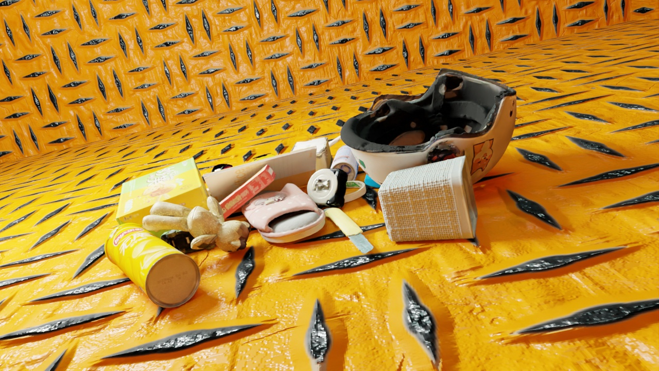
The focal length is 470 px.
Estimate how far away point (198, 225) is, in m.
0.67
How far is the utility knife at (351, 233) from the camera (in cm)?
69.5
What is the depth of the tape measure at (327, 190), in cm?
81.2
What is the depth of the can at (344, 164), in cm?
96.0
